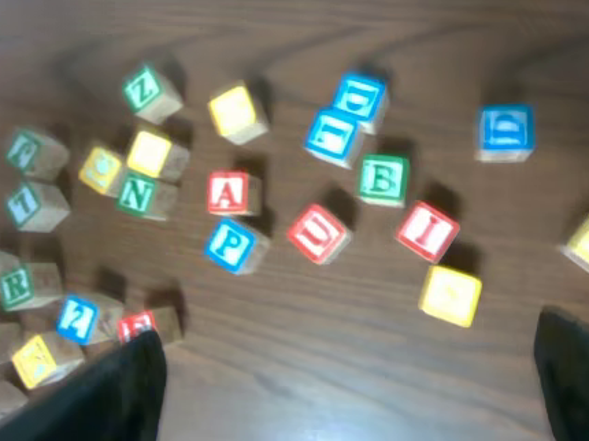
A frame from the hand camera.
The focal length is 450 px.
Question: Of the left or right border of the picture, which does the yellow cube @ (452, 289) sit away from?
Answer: Left

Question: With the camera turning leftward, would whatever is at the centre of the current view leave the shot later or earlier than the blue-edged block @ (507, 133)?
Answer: Later

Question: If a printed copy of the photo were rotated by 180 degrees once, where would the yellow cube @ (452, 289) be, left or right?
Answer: Left

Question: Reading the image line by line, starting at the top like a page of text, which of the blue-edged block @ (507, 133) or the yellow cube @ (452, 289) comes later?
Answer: The yellow cube

